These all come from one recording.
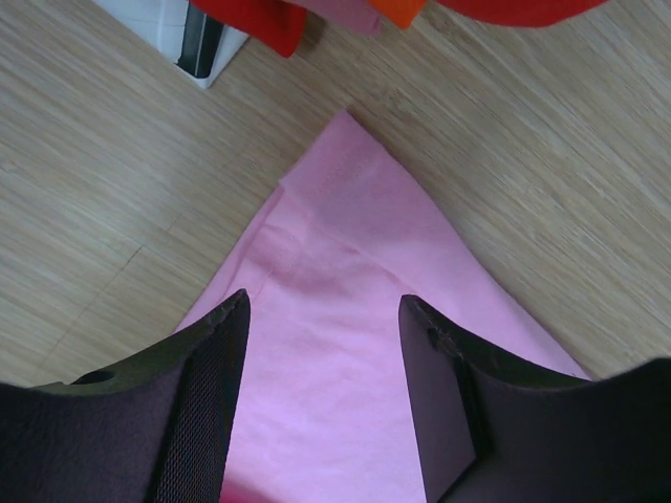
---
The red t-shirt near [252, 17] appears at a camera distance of 0.139 meters.
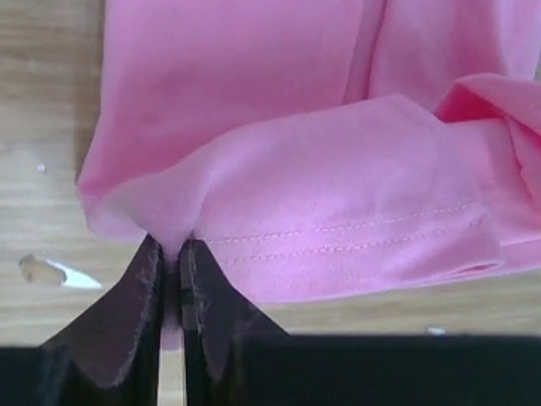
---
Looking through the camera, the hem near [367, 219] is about 0.180 meters away.
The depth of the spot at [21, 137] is 0.234 meters.
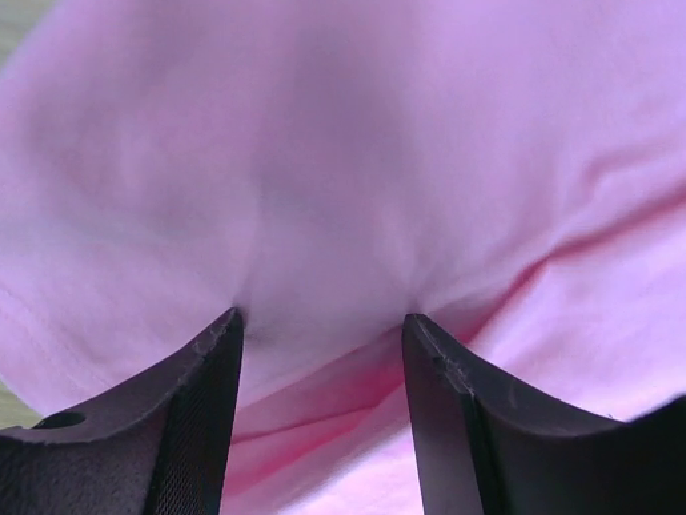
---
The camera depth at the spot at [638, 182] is 0.131 meters.
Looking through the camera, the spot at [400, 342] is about 0.153 meters away.
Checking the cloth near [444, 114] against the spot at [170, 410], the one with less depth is the spot at [170, 410].
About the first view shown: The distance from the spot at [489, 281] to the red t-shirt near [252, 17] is 0.153 meters.
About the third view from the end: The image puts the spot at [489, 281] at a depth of 0.201 meters.
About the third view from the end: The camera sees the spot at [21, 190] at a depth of 0.180 meters.
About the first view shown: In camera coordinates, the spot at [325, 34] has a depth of 0.163 meters.
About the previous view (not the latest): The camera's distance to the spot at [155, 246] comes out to 0.131 meters.
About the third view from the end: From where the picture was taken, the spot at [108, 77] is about 0.165 meters away.
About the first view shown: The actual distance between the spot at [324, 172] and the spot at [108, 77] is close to 0.096 meters.
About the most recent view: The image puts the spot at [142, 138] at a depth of 0.125 meters.
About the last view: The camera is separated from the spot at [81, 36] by 0.114 meters.
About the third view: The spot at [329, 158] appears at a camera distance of 0.129 meters.
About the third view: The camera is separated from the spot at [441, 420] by 0.100 meters.
